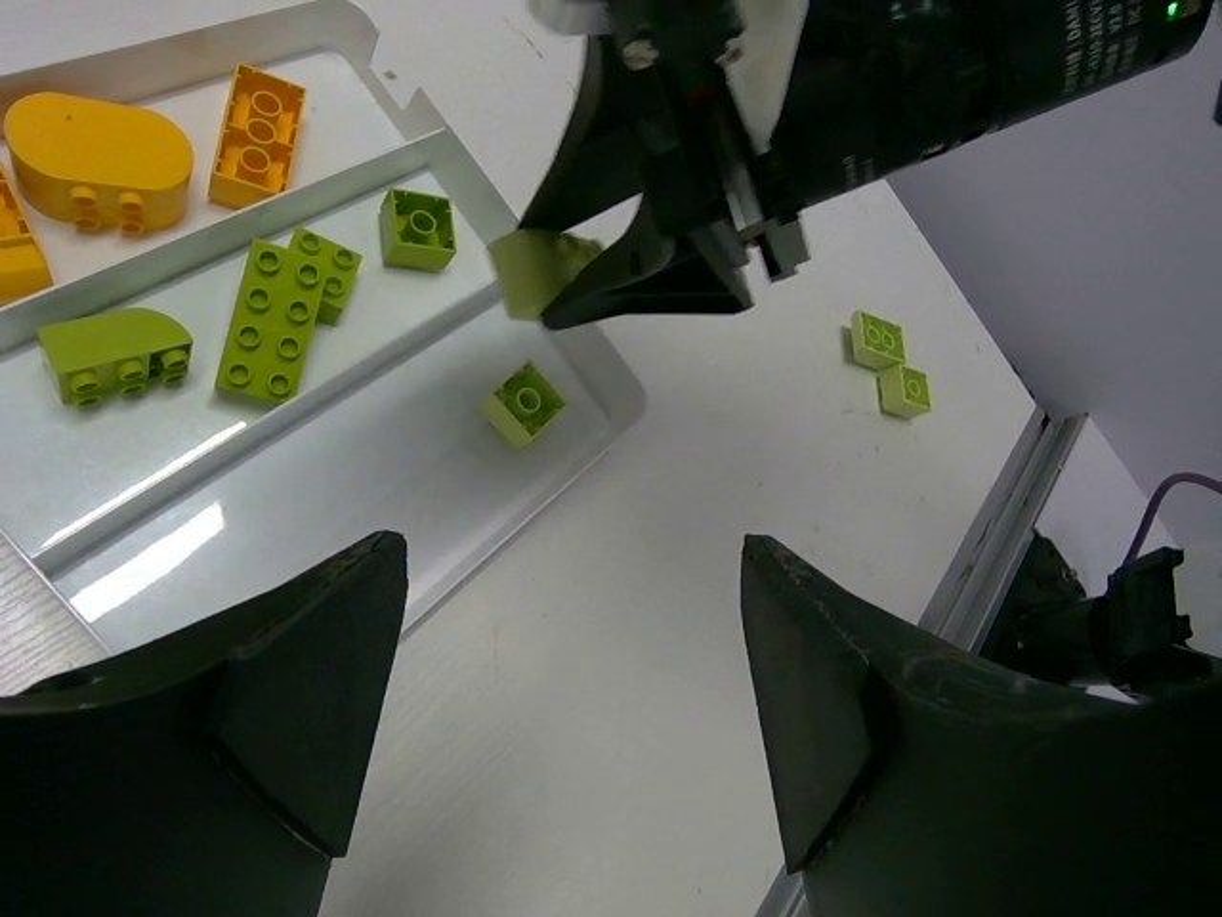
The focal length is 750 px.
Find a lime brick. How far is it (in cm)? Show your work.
Position in the image: (277, 304)
Edges: (252, 399), (293, 251)
Span in the image = √((293 - 252)² + (399 - 251)²) = 154 px
Physical span ≈ 6.5 cm
Distance = focal length × physical span / span in the image = 750 × 6.5 / 154 = 31.7 cm
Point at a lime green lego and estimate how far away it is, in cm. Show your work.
Position in the image: (121, 352)
Edges: (109, 312), (129, 396)
Span in the image = √((129 - 109)² + (396 - 312)²) = 86 px
Physical span ≈ 3.4 cm
Distance = focal length × physical span / span in the image = 750 × 3.4 / 86 = 29.7 cm
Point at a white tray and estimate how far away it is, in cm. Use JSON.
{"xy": [163, 505], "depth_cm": 30.1}
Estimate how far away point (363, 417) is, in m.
0.354
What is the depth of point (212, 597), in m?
0.301
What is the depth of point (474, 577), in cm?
36.3
